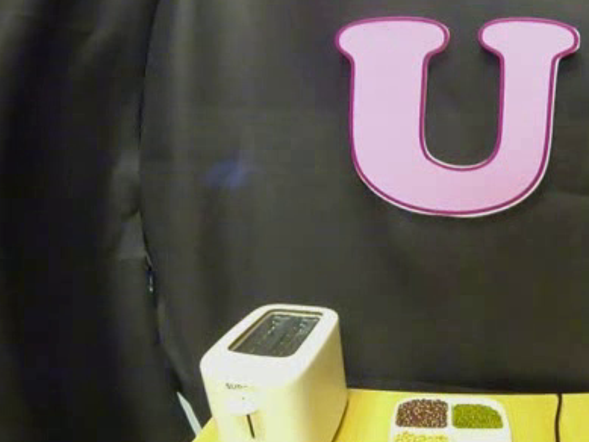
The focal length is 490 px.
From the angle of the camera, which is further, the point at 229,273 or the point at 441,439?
the point at 229,273

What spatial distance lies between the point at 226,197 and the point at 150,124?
18.7 cm

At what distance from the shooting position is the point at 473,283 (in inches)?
24.61

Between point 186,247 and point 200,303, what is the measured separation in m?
0.103

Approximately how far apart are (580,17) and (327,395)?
63.6 cm

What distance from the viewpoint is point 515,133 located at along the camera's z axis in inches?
22.00

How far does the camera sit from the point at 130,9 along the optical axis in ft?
2.190

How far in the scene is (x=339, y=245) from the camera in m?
0.681

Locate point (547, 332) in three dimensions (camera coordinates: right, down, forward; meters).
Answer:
(0.354, 0.185, 0.605)

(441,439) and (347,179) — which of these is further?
(347,179)

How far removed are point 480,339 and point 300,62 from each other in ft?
1.704

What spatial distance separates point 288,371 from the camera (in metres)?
0.478

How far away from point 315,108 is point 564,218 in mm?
381

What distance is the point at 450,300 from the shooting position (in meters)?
0.641

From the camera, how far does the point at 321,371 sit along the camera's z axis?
54.2 cm

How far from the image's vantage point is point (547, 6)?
0.505 m

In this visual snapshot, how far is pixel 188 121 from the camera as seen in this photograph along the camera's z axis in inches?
28.29

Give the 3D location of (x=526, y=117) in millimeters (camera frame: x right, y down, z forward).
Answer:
(284, -155, 549)

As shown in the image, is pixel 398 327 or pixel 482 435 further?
pixel 398 327

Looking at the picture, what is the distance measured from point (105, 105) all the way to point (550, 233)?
0.679 m

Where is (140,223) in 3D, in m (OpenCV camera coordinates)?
(-0.258, 0.001, 0.770)
